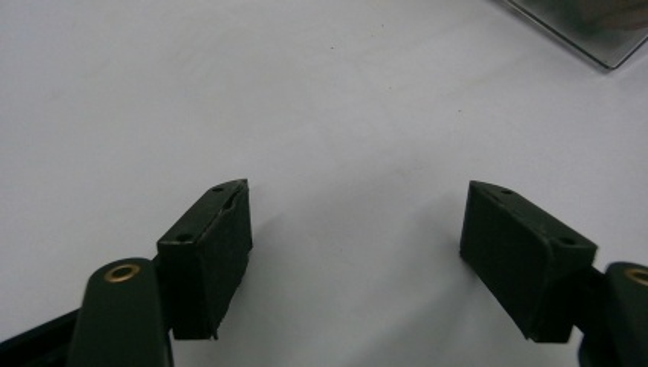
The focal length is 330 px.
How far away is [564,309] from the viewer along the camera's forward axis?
0.071 metres

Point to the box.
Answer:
[589, 29]

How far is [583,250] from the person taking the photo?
67mm

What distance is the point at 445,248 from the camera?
0.449 ft
